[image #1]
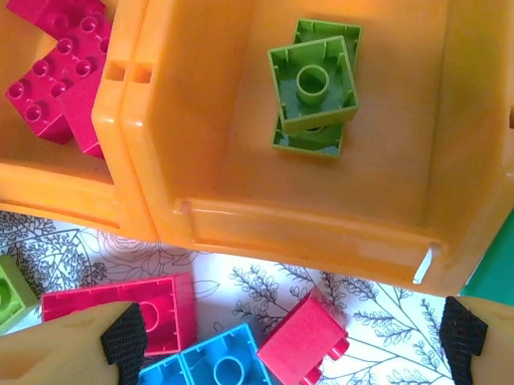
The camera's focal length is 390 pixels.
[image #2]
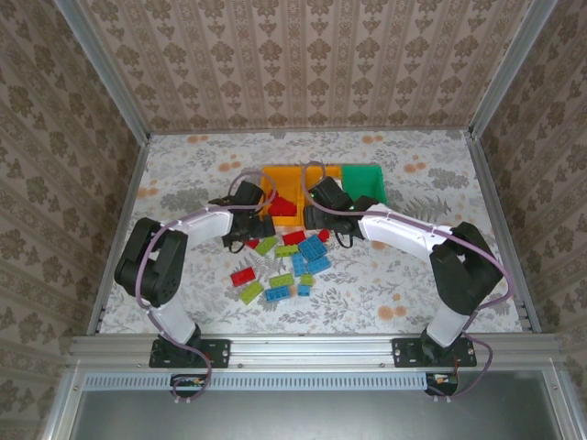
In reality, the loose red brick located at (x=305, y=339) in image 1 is 2.1 cm wide.
